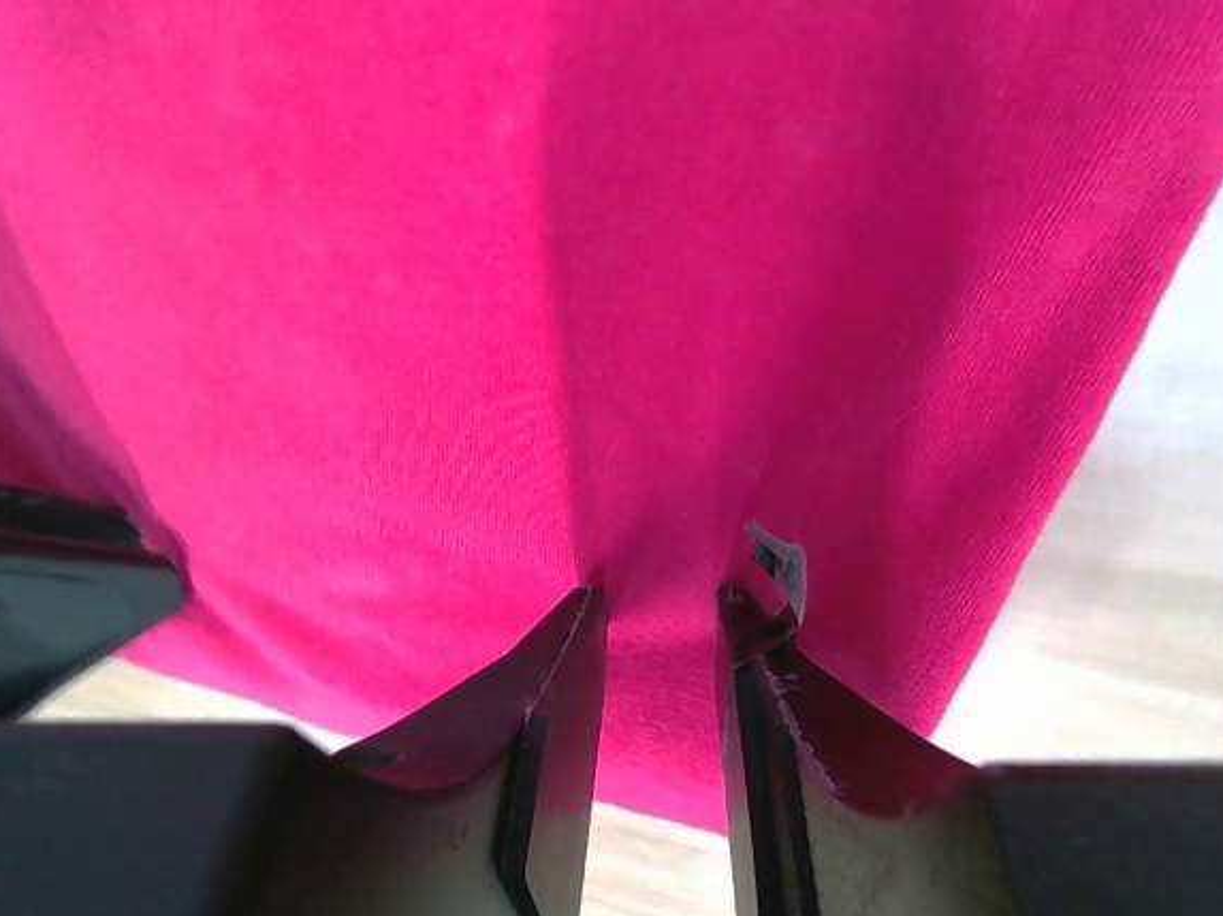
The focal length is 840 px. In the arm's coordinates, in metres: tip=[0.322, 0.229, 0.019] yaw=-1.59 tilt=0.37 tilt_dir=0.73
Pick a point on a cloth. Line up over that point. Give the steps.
Cloth: at (440, 314)
Where the gripper would land: (657, 612)
Gap right in the image ≈ -0.034 m
Gap up in the image ≈ 0.051 m
Image right, in the arm's axes = (cos(yaw), sin(yaw)) = (cos(-1.59), sin(-1.59)) = (-0.019, -1.000)
Image up, in the arm's axes = (-sin(yaw), cos(yaw)) = (1.000, -0.019)
Move = gap right × image right + gap up × image up = -0.034 × (-0.019, -1.000) + 0.051 × (1.000, -0.019) = (0.052, 0.033) m
Target = tip + move = (0.322, 0.229) + (0.052, 0.033) = (0.374, 0.262) m
Distance to move = √(0.052² + 0.033²) = 0.062 m
Lined up before the move (within 0.02 m)? 0.062 ≥ 0.02, so no
